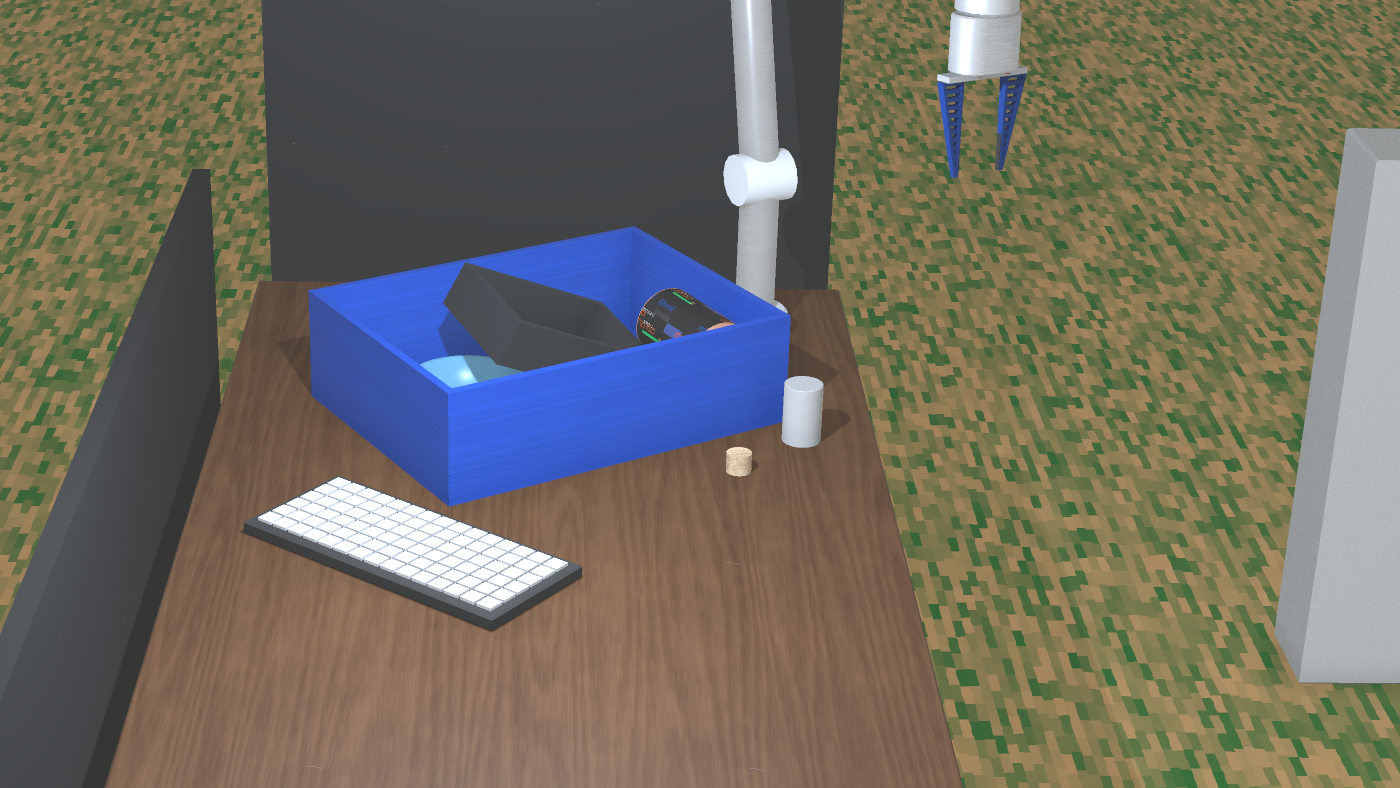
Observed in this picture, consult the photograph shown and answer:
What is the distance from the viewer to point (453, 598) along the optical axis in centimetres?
228.7

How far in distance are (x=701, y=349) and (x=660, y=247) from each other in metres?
0.254

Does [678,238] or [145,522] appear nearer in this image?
[145,522]

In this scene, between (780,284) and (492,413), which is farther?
(780,284)

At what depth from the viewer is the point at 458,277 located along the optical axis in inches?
104.73

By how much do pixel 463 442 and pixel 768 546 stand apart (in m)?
0.310

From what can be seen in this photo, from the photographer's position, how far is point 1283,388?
183.08 inches

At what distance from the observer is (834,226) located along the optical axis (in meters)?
5.344

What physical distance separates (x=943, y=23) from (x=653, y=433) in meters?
4.370

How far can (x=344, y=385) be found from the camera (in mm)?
2633

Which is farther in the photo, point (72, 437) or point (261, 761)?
point (72, 437)

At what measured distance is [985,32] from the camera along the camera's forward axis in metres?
2.363

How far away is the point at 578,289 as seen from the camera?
2.845 meters

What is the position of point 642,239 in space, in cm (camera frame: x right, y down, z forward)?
(-6.4, -17.1, 284.2)

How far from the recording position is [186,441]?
2.798 m

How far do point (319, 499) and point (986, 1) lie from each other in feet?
2.572

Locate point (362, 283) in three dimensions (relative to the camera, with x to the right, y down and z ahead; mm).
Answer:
(-353, -115, 2684)

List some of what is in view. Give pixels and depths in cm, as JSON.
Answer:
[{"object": "cylinder", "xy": [802, 411], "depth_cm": 261.6}, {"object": "bin", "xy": [536, 303], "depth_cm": 272.9}]
